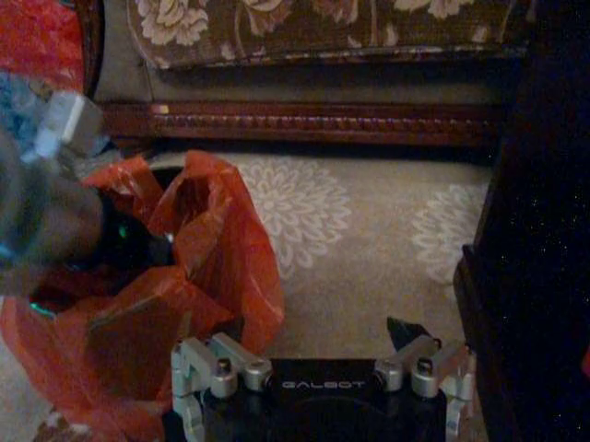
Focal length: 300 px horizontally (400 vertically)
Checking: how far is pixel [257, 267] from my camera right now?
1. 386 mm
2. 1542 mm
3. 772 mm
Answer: 1
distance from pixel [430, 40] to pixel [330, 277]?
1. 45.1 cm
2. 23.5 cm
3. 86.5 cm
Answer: 1
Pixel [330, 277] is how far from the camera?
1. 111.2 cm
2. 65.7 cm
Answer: 2
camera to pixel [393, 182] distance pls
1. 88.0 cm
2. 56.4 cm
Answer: 1
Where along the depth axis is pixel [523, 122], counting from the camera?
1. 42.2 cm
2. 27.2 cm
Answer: 1
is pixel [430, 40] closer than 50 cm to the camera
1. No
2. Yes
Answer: 1
